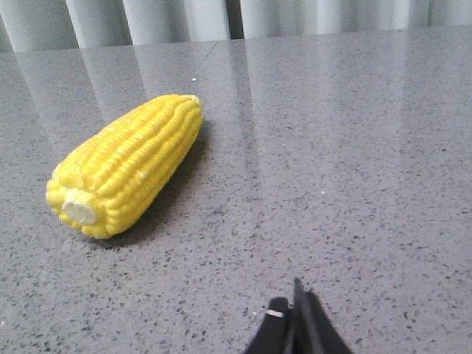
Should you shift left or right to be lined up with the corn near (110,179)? The answer is left.
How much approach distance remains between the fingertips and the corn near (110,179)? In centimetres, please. Estimated 13 centimetres.
